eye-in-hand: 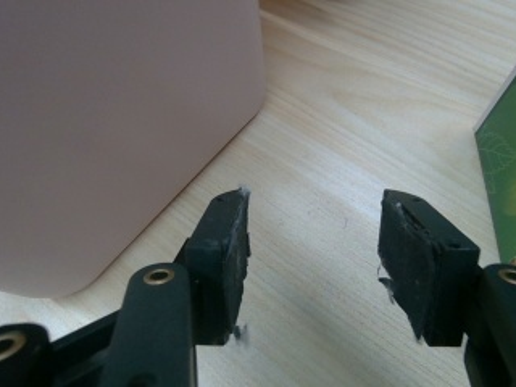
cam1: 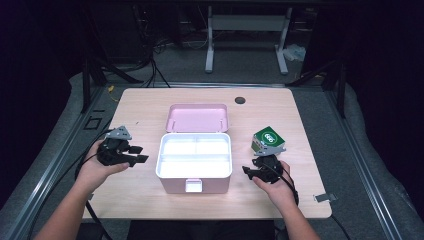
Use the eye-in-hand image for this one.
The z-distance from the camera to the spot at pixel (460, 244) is 6.9 centimeters.
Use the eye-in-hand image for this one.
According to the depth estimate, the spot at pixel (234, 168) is 17.7 centimeters from the camera.
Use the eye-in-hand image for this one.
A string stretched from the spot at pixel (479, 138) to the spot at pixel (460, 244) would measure 12.3 centimeters.
